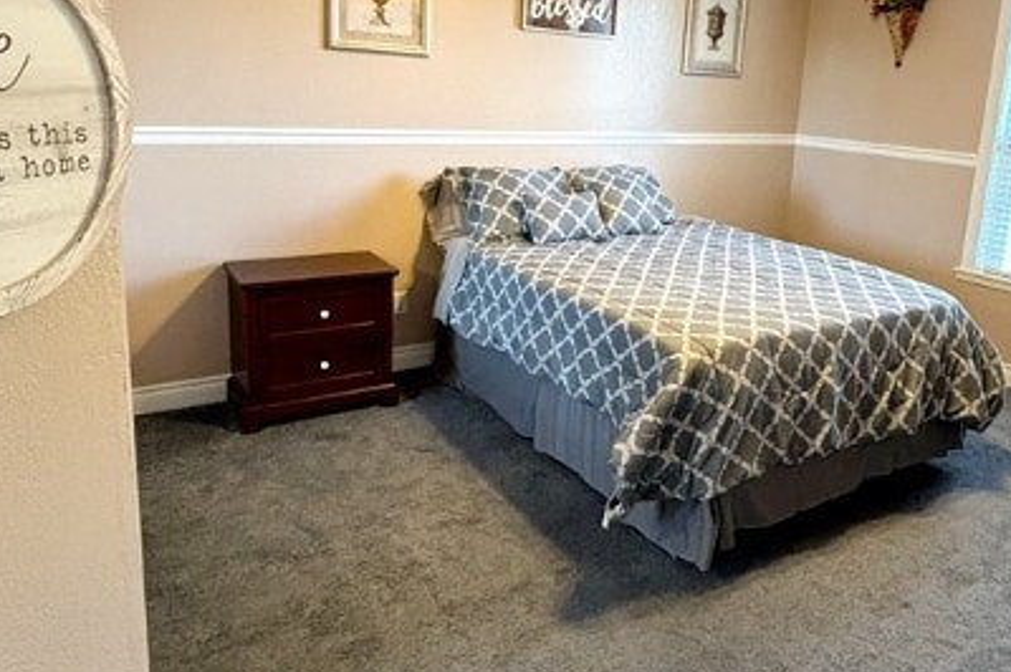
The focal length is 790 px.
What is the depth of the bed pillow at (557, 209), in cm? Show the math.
Endpoints: (519, 215), (601, 215)
True span ≈ 35.9 cm
Span in pixels = 601 - 519 = 82 px
Distance from the camera = focal length · true span / span in pixels = 790 · 35.9 / 82 = 345.9 cm
